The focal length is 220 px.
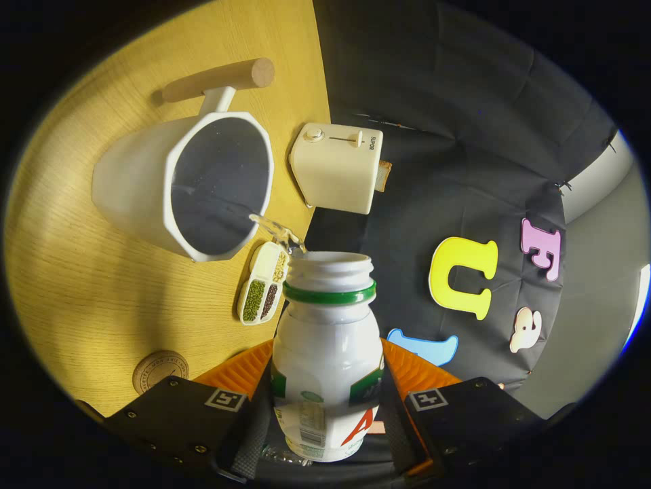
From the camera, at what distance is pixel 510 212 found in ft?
2.25

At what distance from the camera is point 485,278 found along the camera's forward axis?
2.085 feet

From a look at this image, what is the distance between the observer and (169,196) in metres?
0.06

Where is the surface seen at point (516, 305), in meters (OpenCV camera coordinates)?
(0.749, 0.262, 0.598)

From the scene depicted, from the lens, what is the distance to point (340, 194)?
44.2 cm

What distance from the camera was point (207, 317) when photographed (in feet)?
0.84

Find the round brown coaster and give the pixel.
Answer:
(160, 369)

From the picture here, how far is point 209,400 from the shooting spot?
0.06 meters

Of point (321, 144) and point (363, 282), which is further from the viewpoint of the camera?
point (321, 144)

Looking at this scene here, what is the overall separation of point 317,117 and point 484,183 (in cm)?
71.8

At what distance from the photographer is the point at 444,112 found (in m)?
0.64

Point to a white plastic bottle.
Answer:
[328,353]

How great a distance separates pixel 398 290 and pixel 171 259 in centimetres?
61.5

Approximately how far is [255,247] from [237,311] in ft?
0.41

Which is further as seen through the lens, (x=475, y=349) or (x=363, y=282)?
(x=475, y=349)

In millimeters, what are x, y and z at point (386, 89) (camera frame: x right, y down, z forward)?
(222, -665, 611)

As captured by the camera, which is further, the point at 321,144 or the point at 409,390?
the point at 321,144

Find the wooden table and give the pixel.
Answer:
(87, 292)

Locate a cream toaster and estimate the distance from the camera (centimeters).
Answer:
(335, 166), 36.1 centimeters

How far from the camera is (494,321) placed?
594 mm

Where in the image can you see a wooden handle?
(220, 82)

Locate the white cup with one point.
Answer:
(215, 187)

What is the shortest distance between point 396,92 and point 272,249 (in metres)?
0.79
